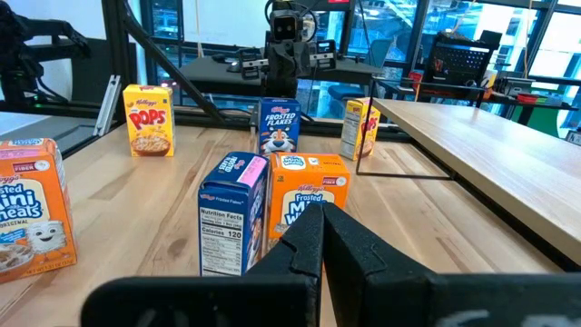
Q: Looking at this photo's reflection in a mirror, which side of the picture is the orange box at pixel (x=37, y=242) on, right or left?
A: right
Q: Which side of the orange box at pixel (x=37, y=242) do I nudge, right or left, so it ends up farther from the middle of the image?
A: right
